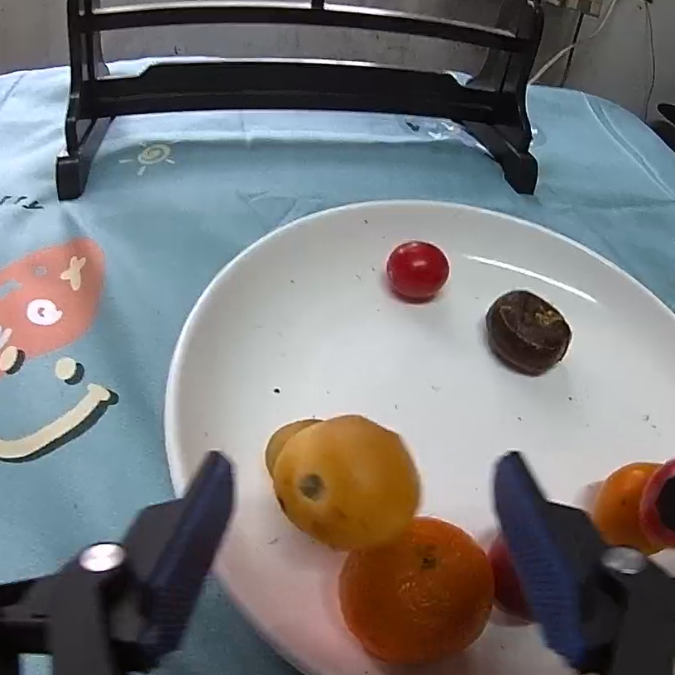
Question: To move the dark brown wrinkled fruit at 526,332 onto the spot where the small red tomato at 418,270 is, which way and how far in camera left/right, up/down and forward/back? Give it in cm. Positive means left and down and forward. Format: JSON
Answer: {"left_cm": 4.8, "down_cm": -3.0, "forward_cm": 1.9}

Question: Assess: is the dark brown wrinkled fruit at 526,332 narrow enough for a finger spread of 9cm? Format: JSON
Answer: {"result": true}

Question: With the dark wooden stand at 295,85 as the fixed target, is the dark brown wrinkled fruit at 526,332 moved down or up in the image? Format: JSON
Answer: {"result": "up"}

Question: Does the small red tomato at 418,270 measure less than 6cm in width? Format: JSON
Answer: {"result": true}

